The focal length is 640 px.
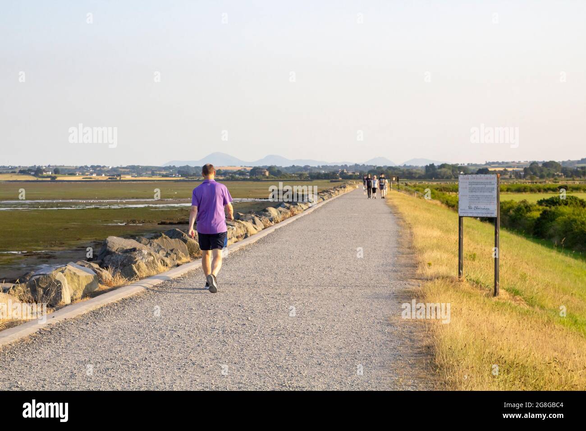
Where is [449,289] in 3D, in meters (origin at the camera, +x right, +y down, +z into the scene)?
(2.41, 1.13, 9.83)

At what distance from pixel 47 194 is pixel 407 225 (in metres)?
54.7

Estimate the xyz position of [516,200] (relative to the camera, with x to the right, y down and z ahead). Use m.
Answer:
(23.05, -1.56, 65.94)

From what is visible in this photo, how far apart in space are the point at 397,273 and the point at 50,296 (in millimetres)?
6071

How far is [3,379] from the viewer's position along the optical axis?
5523 millimetres

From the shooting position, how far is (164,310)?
850 cm

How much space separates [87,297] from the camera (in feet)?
31.6

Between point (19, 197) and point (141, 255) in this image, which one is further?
point (19, 197)

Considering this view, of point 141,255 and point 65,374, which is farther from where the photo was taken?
point 141,255

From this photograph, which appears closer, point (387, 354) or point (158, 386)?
point (158, 386)

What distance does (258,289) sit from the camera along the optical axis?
10.2 meters

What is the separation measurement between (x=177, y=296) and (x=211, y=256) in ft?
5.98

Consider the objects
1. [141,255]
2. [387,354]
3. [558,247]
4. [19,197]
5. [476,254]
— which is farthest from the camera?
[19,197]

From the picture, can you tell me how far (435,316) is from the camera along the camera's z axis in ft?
26.2

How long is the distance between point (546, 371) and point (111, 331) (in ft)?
15.3

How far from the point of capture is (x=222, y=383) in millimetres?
5398

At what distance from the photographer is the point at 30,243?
22.3m

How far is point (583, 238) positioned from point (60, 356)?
99.3 feet

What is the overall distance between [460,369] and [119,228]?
2470cm

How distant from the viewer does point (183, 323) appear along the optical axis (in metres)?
7.75

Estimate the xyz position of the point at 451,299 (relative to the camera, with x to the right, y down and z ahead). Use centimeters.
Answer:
(224, 118, 901)

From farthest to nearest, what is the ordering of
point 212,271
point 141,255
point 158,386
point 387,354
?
point 141,255 > point 212,271 > point 387,354 > point 158,386

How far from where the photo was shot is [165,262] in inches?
492
